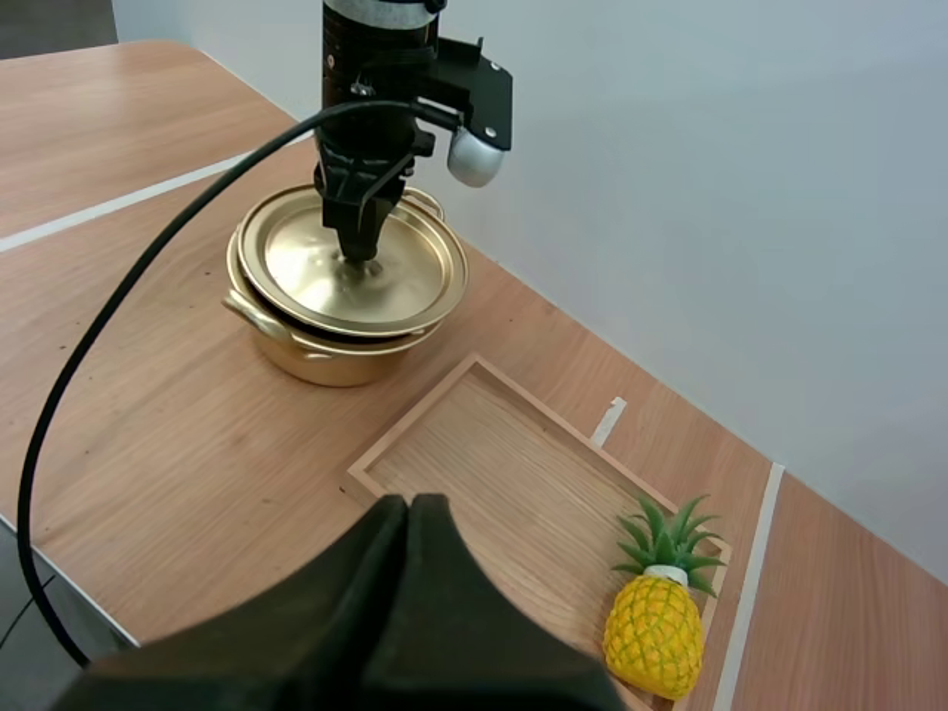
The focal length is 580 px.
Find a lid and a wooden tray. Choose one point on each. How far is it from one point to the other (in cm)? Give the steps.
Lid: at (400, 292), depth ≈ 43.0 cm
Wooden tray: at (538, 496), depth ≈ 43.7 cm
Difference across the image ≈ 18.6 cm
Depth difference = 43.7 - 43.0 = 0.7 cm
Straight-line distance = √(difference across the image² + depth difference²) = √(18.6² + 0.7²) = 18.6 cm
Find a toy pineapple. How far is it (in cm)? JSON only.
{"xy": [653, 645], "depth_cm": 33.8}
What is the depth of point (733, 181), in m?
0.448
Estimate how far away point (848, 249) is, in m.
0.430
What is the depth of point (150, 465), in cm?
36.1
